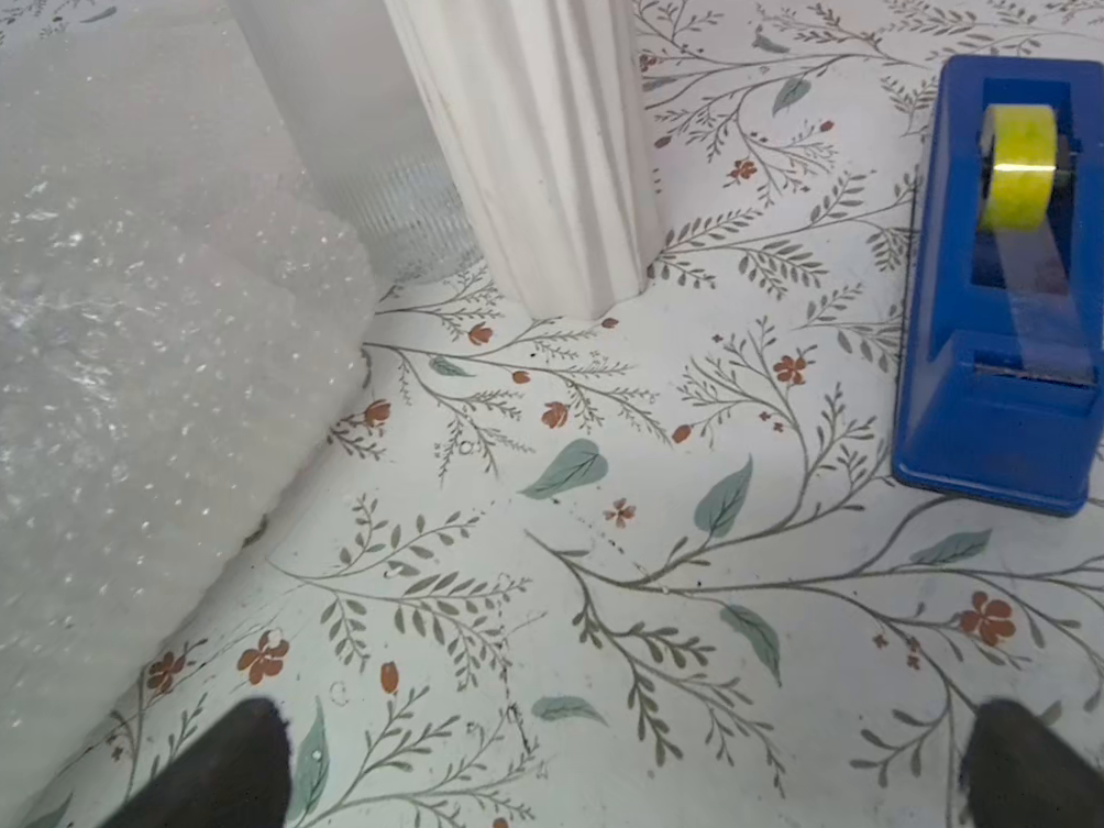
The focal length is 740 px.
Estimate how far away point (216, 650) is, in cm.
26.3
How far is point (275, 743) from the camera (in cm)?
9.3
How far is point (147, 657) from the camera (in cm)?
24.2
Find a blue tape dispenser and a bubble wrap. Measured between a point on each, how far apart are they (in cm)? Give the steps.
Blue tape dispenser: pixel (1008, 370), depth ≈ 21.3 cm
Bubble wrap: pixel (56, 474), depth ≈ 21.0 cm
Difference in the image plane ≈ 27.4 cm
Depth difference = 21.3 - 21.0 = 0.3 cm
Distance = √(difference in the image plane² + depth difference²) = √(27.4² + 0.3²) = 27.4 cm
